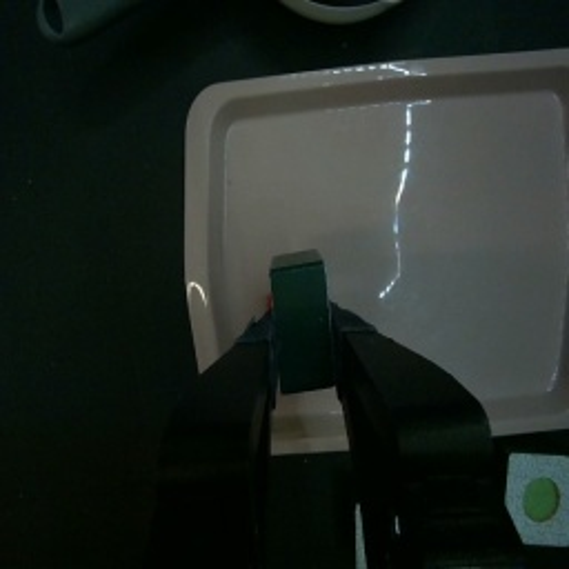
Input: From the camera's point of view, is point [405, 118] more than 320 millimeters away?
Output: no
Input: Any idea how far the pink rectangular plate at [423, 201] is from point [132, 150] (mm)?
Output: It comes to 154 millimeters.
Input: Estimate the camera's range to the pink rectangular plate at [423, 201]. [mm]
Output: 180 millimeters.
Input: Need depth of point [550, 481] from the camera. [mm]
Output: About 188 millimeters.
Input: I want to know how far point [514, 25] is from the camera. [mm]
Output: Looks like 180 millimeters.
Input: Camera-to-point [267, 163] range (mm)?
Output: Approximately 180 millimeters.
